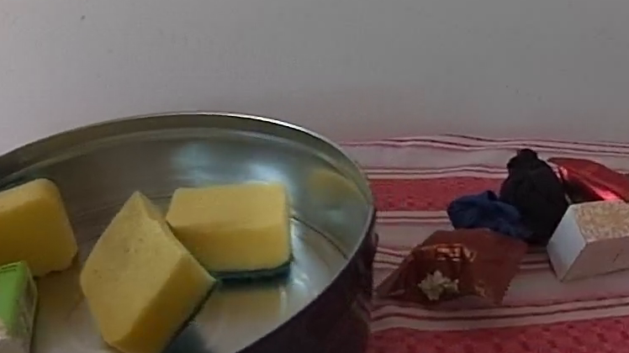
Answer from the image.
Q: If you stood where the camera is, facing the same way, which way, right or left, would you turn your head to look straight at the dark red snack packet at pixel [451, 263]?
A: right
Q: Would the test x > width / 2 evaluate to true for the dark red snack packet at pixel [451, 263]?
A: yes
